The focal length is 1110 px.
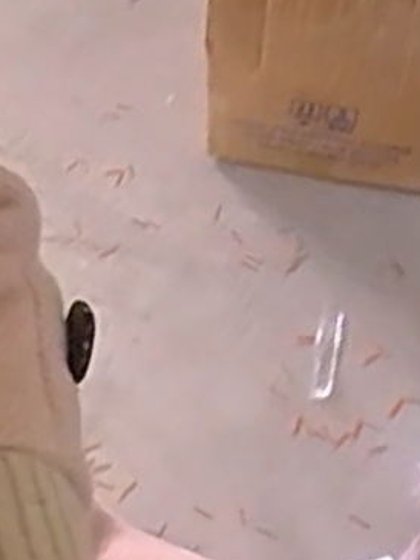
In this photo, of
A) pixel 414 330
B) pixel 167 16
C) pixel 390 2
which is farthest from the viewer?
pixel 167 16

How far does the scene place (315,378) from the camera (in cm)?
118.8

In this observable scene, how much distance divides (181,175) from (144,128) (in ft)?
0.32

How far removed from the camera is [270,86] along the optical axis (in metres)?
1.22

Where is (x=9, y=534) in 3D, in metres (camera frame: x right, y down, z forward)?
(-0.049, 0.061, 0.273)

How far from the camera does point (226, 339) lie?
1212 millimetres

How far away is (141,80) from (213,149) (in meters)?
0.18

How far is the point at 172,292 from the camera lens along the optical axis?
1.24 meters

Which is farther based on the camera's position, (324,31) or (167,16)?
(167,16)

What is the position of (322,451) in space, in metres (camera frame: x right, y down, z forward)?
(0.113, 0.171, 1.147)

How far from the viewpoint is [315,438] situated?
1156 mm

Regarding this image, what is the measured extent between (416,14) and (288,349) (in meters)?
0.37

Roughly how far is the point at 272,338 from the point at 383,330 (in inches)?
4.77

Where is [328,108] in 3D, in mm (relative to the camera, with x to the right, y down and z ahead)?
(130, -188, 1213)

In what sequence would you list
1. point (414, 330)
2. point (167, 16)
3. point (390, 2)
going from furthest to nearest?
point (167, 16) > point (414, 330) > point (390, 2)

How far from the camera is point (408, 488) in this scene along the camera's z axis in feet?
3.67

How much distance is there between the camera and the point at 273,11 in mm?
1139

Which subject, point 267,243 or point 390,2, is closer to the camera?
point 390,2

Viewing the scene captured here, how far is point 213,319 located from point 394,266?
8.34 inches

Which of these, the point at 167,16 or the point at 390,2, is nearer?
the point at 390,2

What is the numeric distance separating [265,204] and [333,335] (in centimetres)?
18.6

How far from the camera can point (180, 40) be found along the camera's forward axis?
4.724 feet

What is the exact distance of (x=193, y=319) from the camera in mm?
1225
